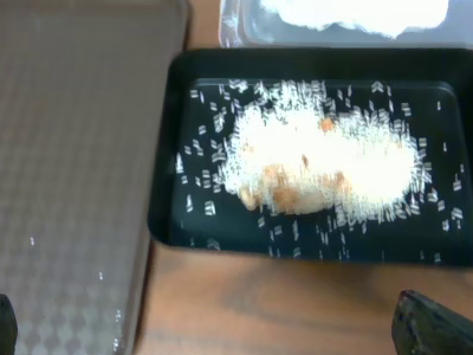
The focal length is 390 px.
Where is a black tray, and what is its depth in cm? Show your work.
Location: (442, 81)
Endpoints: (338, 259), (348, 50)
Apparent span = √((348 - 338)² + (259 - 50)²) = 209 px
Physical span ≈ 18.1 cm
Depth = focal length × physical span / apparent span = 390 × 18.1 / 209 = 33.8 cm
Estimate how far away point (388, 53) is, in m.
0.33
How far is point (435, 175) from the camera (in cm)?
32.0
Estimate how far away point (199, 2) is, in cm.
42.0
